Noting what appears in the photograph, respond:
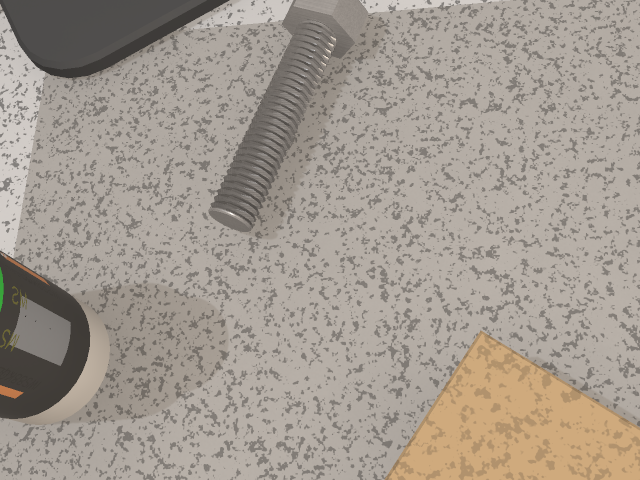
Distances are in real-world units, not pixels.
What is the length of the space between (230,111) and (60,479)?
5.42 inches

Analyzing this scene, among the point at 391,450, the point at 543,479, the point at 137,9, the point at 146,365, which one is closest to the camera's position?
the point at 543,479

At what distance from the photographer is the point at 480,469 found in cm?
17.4

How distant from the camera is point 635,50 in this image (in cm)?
25.3

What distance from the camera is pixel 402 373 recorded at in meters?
0.23

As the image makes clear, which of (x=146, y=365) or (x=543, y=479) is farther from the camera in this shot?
(x=146, y=365)

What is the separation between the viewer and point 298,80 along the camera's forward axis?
0.25 m

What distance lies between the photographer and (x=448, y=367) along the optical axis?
0.735 ft

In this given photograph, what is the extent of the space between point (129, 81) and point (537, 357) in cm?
18.0

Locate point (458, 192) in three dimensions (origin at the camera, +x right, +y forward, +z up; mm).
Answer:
(46, 244, 16)

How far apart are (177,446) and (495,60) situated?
170mm

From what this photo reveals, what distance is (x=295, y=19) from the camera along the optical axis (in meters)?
0.26

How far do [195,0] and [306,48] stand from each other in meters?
0.06

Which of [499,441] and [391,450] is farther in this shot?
[391,450]

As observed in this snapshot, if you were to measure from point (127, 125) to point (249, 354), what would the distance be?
10.2 centimetres

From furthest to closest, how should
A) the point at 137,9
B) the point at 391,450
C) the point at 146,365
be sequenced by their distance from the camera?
the point at 137,9
the point at 146,365
the point at 391,450

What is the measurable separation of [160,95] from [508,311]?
0.493 ft

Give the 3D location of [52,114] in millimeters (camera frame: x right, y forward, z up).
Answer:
(-103, 282, 48)

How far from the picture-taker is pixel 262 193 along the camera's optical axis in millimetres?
242

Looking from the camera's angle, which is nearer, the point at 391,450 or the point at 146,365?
the point at 391,450

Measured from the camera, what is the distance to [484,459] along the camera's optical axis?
0.574 ft

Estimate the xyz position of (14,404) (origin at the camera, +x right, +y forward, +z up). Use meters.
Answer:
(-0.087, 0.209, -0.047)

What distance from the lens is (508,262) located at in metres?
0.23
